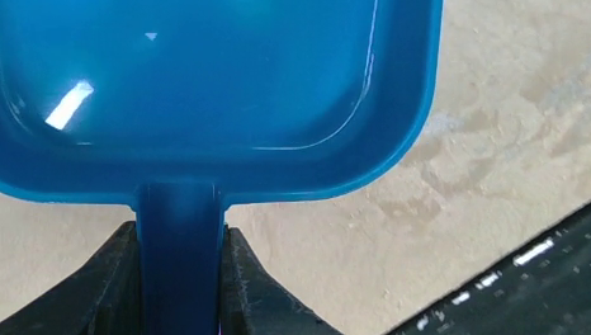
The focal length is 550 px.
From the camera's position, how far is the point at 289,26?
0.139m

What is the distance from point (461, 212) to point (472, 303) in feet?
0.151

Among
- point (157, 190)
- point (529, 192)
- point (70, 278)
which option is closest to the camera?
point (70, 278)

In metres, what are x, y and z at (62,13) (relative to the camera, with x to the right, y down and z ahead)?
(-0.058, -0.039, 0.128)

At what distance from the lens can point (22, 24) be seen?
127 mm

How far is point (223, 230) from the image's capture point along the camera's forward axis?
0.134 meters

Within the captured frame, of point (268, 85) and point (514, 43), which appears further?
point (514, 43)

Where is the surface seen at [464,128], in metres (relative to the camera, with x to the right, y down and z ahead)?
(0.067, -0.016, 0.232)

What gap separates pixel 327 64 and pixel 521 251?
15.9cm

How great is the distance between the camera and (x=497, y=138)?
23.7cm

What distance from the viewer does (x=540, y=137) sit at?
0.240 meters

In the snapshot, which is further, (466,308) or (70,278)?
(466,308)

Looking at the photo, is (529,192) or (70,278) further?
(529,192)

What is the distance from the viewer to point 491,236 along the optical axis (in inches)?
10.00

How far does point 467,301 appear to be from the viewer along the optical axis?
0.262m

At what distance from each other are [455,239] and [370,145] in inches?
5.04

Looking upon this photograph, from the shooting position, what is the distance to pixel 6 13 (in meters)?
0.125

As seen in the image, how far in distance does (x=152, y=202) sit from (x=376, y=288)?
0.155m

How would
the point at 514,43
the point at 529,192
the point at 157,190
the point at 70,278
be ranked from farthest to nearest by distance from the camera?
the point at 529,192 > the point at 514,43 > the point at 157,190 > the point at 70,278

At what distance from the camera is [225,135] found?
0.142 metres

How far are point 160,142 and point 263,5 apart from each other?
44 mm

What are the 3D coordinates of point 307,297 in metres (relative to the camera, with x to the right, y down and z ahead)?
(0.004, 0.058, 0.251)
